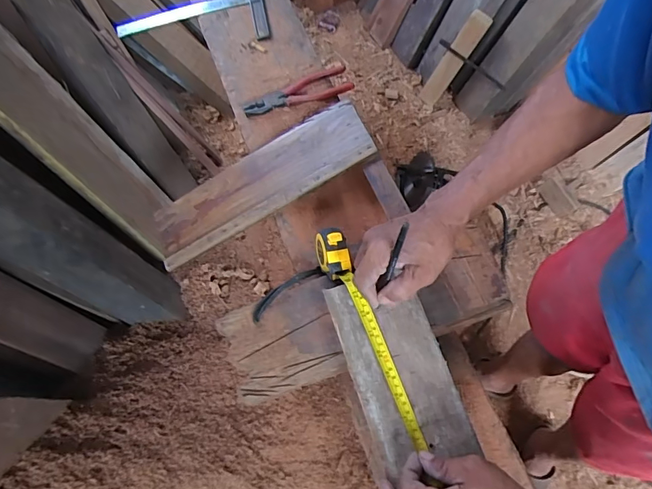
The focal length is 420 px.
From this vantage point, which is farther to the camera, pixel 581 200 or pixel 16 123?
pixel 581 200

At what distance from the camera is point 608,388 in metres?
0.589

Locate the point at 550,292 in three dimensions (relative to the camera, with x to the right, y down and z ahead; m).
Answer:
(0.386, 0.082, 0.720)

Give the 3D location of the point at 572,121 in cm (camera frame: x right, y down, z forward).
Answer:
(23.4, -11.6, 39.6)

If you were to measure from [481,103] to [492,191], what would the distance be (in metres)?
1.041

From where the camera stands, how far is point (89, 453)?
66.4 centimetres

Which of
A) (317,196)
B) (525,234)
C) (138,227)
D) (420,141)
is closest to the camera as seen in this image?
(317,196)

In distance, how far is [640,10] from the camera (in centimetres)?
27.6

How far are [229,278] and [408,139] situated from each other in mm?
785

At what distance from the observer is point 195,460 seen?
707 millimetres

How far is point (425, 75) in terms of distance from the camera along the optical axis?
56.80 inches

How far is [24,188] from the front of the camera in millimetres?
676

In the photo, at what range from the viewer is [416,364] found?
48.7 cm

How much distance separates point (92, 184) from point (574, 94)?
842 millimetres

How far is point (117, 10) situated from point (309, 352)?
99.2 cm

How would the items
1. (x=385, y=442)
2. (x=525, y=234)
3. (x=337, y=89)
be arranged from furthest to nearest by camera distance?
(x=525, y=234), (x=337, y=89), (x=385, y=442)

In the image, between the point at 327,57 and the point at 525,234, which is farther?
the point at 327,57

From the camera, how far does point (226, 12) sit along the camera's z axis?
0.798 metres

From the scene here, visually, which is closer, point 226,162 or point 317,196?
point 317,196

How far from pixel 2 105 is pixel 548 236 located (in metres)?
1.332

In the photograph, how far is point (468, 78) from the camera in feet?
4.463

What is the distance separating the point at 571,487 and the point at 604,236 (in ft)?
2.626

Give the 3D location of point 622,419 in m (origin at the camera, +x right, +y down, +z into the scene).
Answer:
(0.403, 0.238, 0.569)
